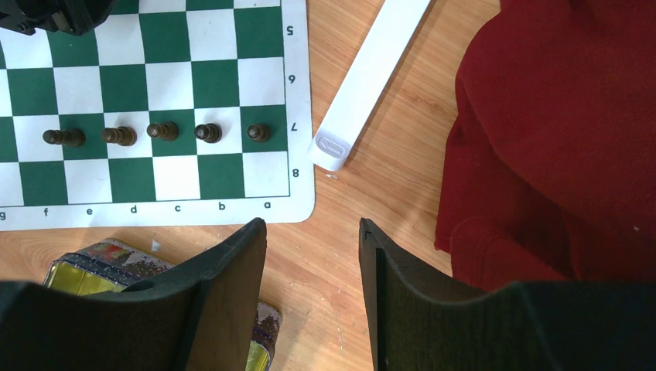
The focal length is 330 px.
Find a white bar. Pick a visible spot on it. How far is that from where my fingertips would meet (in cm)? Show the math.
Where the fingertips would meet: pixel (311, 227), depth ≈ 14.9 cm
White bar: pixel (379, 67), depth ≈ 24.3 cm
Forward = object depth − fingertip depth = 24.3 − 14.9 = 9.4 cm
Right of the fingertips ≈ 4.6 cm
Down from the fingertips ≈ -10.5 cm
Total distance = √(forward² + right² + down²) = √(9.4² + 4.6² + (-10.5)²) = 14.8 cm
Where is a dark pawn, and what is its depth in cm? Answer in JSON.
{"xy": [71, 138], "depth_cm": 25.7}
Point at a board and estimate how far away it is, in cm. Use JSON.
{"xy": [187, 62], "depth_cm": 26.1}
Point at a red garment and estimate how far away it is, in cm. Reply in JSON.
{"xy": [548, 216], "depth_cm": 20.9}
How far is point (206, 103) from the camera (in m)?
0.264
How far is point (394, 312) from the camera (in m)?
0.075
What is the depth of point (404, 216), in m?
0.275
